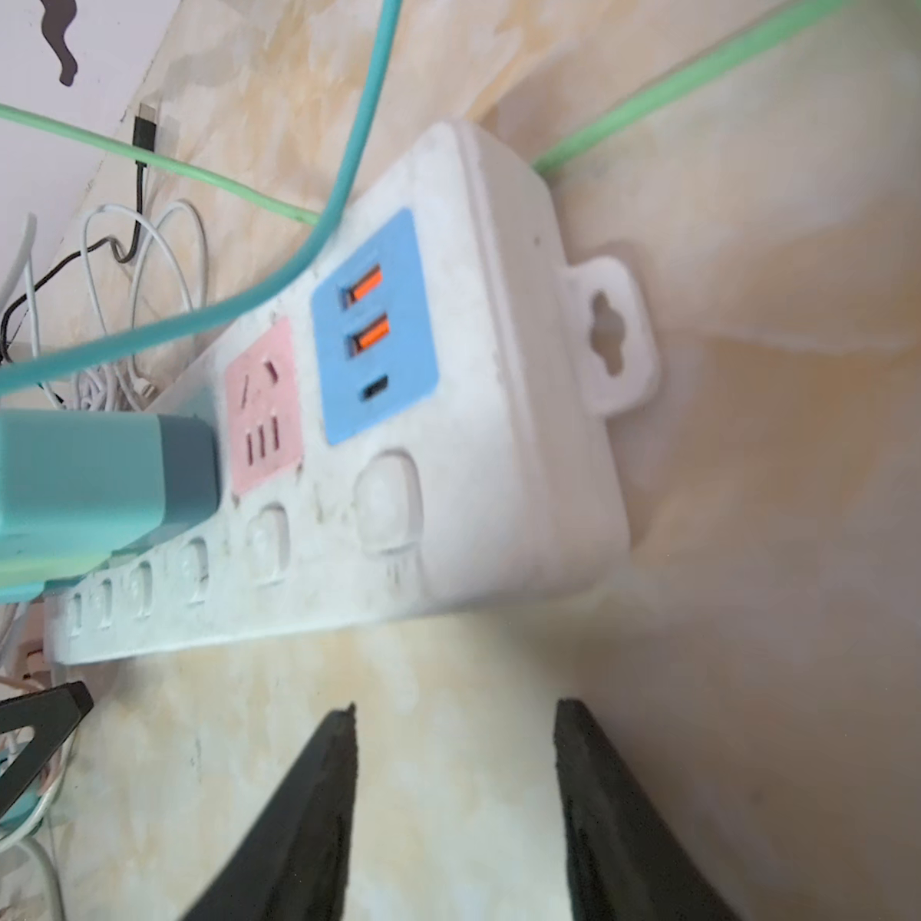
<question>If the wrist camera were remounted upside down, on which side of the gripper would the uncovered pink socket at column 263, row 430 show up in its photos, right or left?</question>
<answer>Right.</answer>
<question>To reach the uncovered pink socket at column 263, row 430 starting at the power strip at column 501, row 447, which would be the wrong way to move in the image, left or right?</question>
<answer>Right.</answer>
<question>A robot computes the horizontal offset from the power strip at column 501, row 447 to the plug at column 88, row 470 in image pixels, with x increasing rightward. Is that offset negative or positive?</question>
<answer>Negative.</answer>
